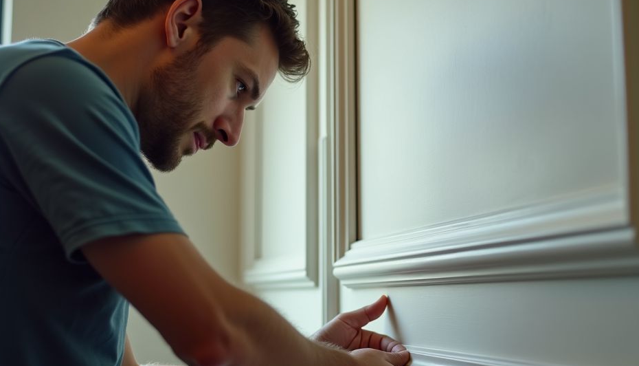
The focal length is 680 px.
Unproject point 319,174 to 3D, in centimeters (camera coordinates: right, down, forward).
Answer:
(0, -2, 131)

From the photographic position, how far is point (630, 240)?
0.52 meters

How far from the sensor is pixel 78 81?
640 millimetres

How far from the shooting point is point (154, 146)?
1034 millimetres

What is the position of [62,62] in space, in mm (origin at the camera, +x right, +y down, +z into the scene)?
(-242, -114, 655)

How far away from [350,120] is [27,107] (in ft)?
1.88

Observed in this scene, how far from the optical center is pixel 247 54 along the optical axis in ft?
3.27

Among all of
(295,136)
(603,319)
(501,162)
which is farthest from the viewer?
(295,136)

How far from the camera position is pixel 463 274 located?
0.75 meters

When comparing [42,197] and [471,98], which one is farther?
[471,98]

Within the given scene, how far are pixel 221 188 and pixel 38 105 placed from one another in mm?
1186

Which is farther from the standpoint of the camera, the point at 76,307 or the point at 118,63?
the point at 118,63

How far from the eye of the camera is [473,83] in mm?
771

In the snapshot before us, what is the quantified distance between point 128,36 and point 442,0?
0.43m

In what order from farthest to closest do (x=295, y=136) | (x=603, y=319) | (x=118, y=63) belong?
(x=295, y=136), (x=118, y=63), (x=603, y=319)

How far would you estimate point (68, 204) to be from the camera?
588 mm

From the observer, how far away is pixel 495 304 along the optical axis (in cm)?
71

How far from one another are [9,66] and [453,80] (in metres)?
0.48

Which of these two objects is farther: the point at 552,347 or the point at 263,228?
the point at 263,228

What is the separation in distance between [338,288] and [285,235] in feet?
0.98

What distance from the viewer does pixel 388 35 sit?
39.9 inches

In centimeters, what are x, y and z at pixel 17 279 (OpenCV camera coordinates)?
(-30, 10, 69)

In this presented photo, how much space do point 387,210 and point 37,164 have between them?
1.70 ft
